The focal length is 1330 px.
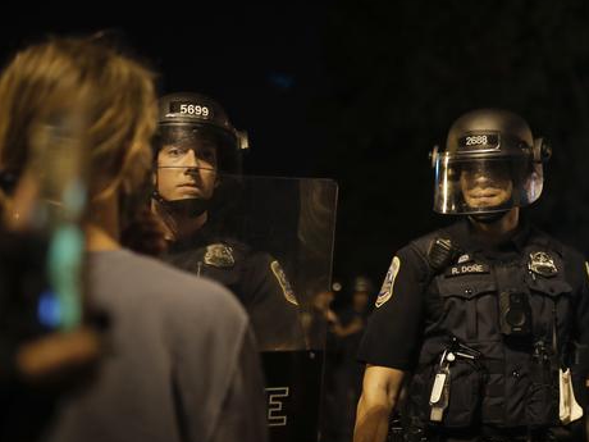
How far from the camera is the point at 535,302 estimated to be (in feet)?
16.3

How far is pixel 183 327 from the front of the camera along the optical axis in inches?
79.5

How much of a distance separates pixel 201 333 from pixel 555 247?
338cm

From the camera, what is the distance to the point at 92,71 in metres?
2.10

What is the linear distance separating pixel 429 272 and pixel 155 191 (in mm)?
1094

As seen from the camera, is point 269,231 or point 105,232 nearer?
point 105,232

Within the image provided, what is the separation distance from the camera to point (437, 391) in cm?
492

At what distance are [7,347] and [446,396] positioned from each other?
3.33 meters

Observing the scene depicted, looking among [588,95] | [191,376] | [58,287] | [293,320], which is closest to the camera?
[58,287]

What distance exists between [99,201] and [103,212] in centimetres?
2

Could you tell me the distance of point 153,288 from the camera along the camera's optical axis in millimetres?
2021

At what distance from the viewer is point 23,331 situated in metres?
1.75

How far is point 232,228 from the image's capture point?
4606mm

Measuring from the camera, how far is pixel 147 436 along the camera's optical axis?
78.0 inches

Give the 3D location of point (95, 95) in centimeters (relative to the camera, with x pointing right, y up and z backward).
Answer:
(-31, 19, -207)

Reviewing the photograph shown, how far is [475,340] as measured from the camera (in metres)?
5.00

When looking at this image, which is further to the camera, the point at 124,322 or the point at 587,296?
the point at 587,296

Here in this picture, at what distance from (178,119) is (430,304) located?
47.7 inches

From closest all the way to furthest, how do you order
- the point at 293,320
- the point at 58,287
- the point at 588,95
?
1. the point at 58,287
2. the point at 293,320
3. the point at 588,95

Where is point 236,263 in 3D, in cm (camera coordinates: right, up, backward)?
(-20, -15, -459)

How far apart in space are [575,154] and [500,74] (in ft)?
9.70

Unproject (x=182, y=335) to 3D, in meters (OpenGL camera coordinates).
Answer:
(-0.17, -0.17, -2.02)

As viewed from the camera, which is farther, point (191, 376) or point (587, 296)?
point (587, 296)
